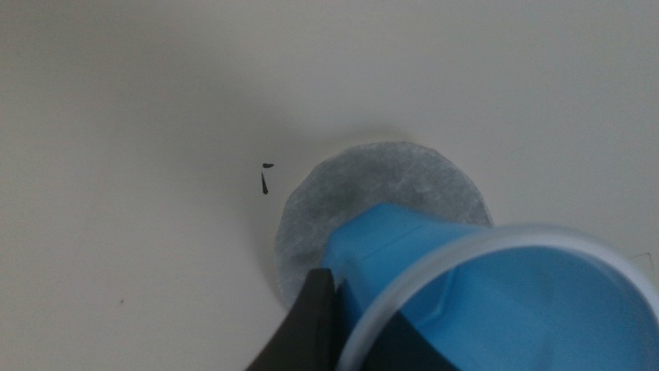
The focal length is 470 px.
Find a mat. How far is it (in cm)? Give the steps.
Position in the image: (381, 196)
Endpoints: (275, 245), (460, 170)
Span in pixels = sqrt((460 - 275)^2 + (245 - 170)^2) = 200 px
Real span ≈ 8.2 cm
Distance from the camera = focal length * real span / span in pixels = 470 * 8.2 / 200 = 19.3 cm
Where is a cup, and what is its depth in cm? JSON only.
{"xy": [484, 299], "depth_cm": 15.2}
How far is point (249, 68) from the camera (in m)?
0.20
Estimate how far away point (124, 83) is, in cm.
19.1
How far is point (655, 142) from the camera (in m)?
0.21
